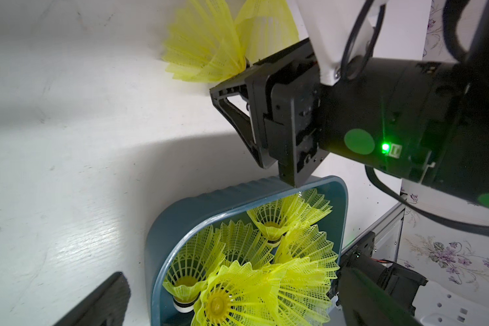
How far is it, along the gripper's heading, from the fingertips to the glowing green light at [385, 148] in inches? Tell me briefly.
1.3 inches along the approach axis.
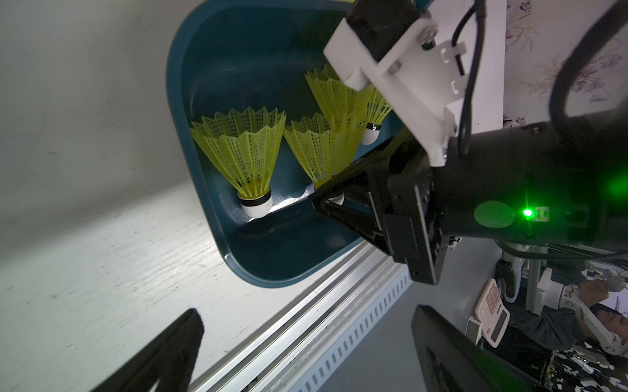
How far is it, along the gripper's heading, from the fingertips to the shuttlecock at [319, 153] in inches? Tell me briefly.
4.0 inches along the approach axis.
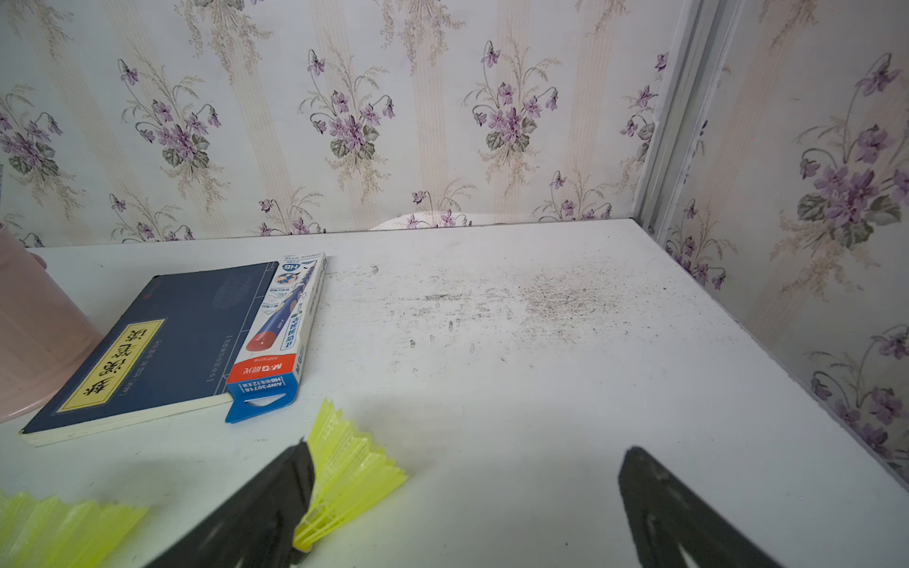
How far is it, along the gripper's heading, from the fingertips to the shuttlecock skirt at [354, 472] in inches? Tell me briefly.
2.1 inches along the approach axis.
